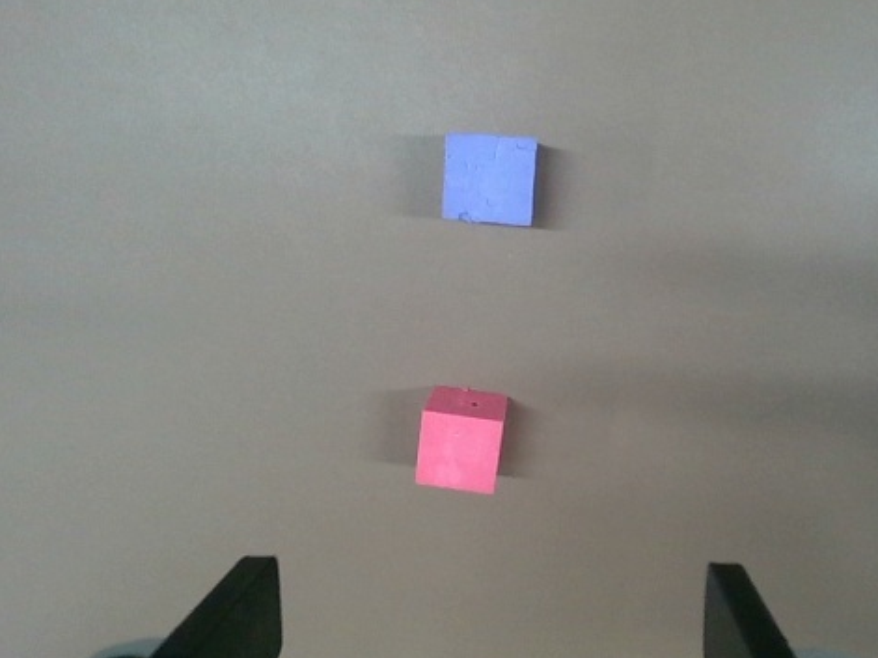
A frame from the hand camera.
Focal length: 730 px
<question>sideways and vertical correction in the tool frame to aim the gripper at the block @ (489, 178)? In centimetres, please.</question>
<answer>left: 2.4 / up: 13.7</answer>
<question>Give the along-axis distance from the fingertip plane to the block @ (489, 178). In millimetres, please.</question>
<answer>342</answer>
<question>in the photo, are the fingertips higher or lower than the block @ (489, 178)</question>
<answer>lower</answer>
